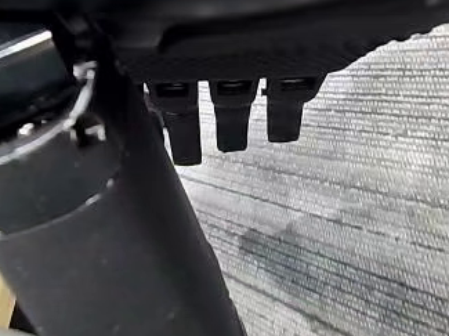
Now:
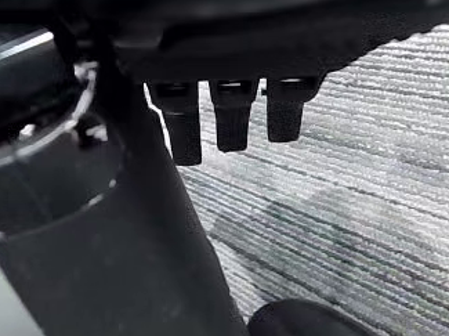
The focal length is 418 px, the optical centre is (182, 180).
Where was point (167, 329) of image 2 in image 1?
on the gripper
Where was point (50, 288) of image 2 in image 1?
on the gripper
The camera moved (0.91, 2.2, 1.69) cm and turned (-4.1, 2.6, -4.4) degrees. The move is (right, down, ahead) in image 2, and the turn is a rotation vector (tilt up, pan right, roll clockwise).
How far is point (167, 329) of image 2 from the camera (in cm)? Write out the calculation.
In image 1: it moves with the camera, so can't triangulate
Depth ~ 6.6 cm
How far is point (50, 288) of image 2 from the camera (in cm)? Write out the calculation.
In image 1: it moves with the camera, so can't triangulate
Depth ~ 6.0 cm
